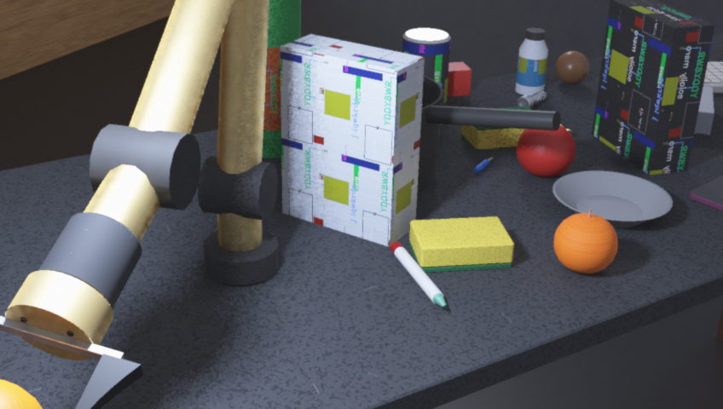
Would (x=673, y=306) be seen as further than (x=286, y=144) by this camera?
No

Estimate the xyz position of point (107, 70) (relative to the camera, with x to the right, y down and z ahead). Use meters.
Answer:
(-1.124, -0.595, 4.200)

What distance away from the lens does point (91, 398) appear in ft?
1.996

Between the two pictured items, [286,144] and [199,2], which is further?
[286,144]

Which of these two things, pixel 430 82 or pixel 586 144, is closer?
pixel 430 82

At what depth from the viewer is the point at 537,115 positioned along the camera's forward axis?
3.517 feet

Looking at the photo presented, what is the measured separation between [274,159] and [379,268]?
1.059 feet

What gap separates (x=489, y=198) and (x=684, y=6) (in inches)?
187.39

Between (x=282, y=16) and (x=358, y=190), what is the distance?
287mm

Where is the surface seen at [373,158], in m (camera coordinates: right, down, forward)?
(0.013, -0.051, 1.040)

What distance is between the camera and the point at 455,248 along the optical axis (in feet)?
3.332

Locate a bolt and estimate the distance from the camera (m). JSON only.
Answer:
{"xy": [531, 100], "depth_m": 1.473}

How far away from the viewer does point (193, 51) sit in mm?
769

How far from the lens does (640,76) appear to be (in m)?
1.265

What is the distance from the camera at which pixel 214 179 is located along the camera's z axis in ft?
3.131

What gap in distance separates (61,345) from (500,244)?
525 mm

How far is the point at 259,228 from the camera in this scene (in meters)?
0.992

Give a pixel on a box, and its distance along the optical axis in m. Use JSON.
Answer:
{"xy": [350, 136], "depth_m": 1.046}

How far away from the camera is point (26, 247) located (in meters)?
1.055
